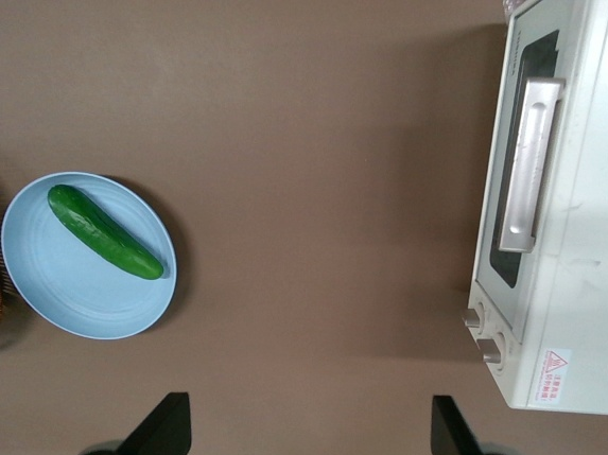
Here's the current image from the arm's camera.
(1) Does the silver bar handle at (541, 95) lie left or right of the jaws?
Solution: Right, judging by the image.
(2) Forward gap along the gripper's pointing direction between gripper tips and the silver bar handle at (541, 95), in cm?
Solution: Estimated 16.9 centimetres.
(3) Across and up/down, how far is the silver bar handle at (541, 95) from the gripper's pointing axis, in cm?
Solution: It's 15.6 centimetres right and 15.2 centimetres up.
